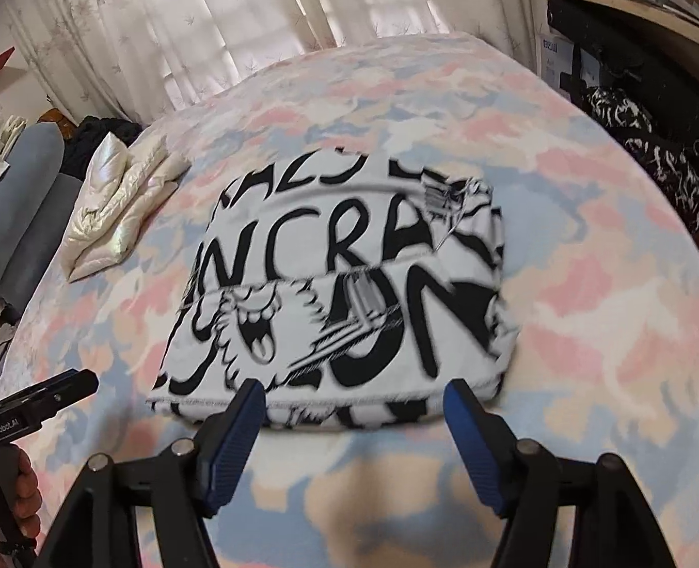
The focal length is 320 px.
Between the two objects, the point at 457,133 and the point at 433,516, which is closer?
the point at 433,516

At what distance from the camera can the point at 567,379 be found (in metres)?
0.19

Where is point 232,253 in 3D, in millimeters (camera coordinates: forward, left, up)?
(295, 115, 30)

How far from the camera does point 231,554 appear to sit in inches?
6.18

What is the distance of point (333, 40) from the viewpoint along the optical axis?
1.03 metres

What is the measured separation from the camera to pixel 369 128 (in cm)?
48.8

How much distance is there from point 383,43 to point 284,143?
0.69 m

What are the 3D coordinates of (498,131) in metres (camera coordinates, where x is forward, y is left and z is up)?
(0.392, -0.217, 0.228)

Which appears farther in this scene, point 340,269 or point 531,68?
point 531,68

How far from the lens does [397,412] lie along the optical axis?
18.5 cm

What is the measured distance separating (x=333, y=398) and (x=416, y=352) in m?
0.06

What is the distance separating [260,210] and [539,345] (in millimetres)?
292

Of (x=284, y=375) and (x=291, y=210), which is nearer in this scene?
(x=284, y=375)

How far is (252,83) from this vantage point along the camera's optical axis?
966mm

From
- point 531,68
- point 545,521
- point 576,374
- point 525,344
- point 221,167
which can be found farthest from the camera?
point 531,68

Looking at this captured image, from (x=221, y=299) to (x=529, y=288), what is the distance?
0.897ft

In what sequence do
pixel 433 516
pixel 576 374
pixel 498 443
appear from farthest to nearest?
1. pixel 576 374
2. pixel 433 516
3. pixel 498 443

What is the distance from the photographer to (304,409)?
0.19 metres

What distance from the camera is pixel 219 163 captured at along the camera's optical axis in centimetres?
58.0

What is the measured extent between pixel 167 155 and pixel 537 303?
713 millimetres

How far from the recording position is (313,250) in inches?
10.64

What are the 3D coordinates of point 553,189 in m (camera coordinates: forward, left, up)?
(0.301, -0.235, 0.112)

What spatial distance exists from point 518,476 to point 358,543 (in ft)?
0.52
